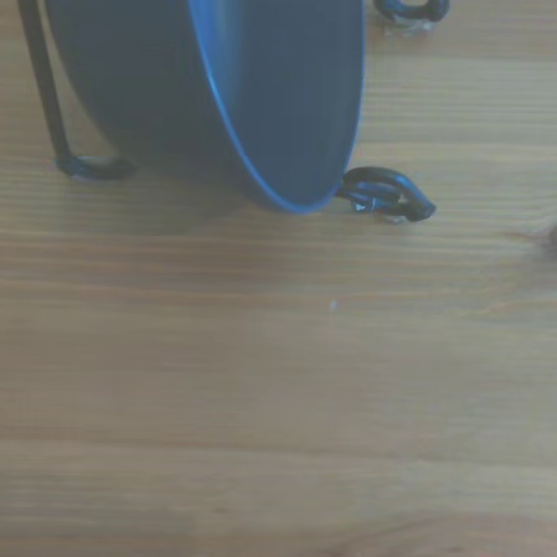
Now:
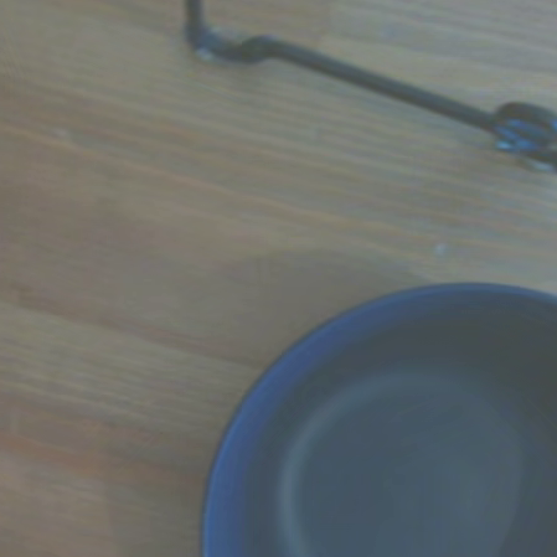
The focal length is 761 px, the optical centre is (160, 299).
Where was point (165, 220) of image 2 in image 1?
[75, 327]
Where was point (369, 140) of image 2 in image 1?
[245, 223]
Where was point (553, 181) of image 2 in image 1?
[411, 230]
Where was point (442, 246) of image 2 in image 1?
[330, 304]
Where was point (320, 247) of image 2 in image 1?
[223, 325]
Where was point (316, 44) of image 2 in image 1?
hidden
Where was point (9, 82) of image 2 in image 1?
out of view
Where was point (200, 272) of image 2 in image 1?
[117, 370]
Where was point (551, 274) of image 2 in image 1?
[430, 311]
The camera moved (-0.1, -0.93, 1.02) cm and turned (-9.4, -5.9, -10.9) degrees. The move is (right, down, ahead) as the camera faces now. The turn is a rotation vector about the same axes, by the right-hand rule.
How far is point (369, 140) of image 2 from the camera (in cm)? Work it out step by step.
Same point in image 1: (245, 223)
Lens distortion: small
With the camera's turn undone = (245, 223) rotated by (9.4, 5.9, 10.9) degrees = (355, 118)
Parallax in y = 118 - 140 = -22 px
Pixels from centre = 118 - 299 = -181 px
Depth = (focal length * move down - pixels from centre * move ahead) / parallax = (761 * (-0.93) - (-181) * 1.02) / (-22) = (-707.73 - (-184.62)) / (-22) = -523.11 / (-22) = 23.8 cm
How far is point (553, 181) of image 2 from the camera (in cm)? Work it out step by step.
Same point in image 1: (411, 230)
Lens distortion: small
With the camera's turn undone = (411, 230) rotated by (9.4, 5.9, 10.9) degrees = (530, 157)
Parallax in y = 157 - 181 = -24 px
Pixels from centre = 157 - 299 = -142 px
Depth = (focal length * move down - pixels from centre * move ahead) / parallax = (761 * (-0.93) - (-142) * 1.02) / (-24) = (-707.73 - (-144.84)) / (-24) = -562.89 / (-24) = 23.5 cm
